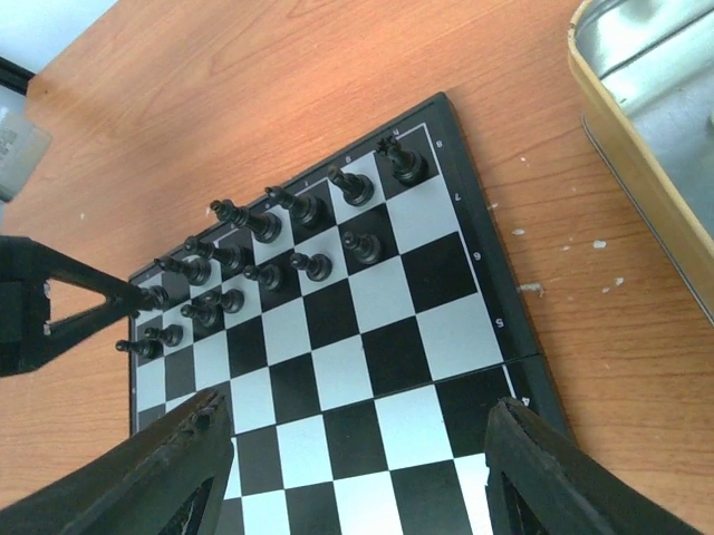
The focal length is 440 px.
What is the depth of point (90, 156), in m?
0.48
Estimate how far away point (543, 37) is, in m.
0.22
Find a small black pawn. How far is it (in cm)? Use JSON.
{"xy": [318, 266], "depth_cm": 23.5}
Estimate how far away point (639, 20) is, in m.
0.17
